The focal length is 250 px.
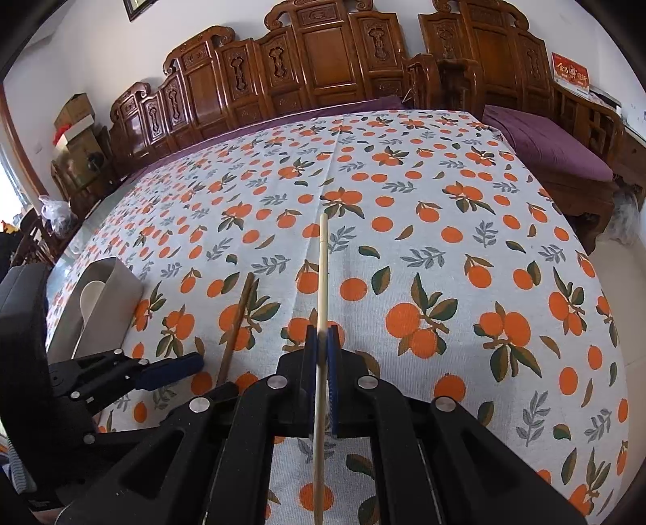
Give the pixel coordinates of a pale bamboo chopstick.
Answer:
(321, 275)

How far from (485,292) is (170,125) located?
5.749ft

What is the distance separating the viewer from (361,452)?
0.117 meters

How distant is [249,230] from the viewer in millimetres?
272

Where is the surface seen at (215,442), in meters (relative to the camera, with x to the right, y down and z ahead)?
(-0.034, 0.054, 0.060)

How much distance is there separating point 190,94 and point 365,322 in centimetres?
157.6

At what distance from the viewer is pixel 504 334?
5.38 inches

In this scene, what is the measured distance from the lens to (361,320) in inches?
6.83

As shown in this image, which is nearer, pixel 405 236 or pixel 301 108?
pixel 405 236

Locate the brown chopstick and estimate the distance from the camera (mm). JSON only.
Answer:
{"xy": [238, 323], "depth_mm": 195}

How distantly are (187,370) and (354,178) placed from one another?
0.901 ft

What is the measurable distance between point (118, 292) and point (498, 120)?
1023 mm

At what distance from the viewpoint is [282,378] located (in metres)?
0.080

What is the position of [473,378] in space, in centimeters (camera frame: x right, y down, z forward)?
(9.6, 6.7, 12.7)

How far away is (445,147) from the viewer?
310mm

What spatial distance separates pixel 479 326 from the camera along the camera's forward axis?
0.146 meters

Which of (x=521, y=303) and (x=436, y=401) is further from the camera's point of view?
(x=521, y=303)

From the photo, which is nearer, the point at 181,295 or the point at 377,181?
the point at 181,295

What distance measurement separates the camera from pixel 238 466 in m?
0.044
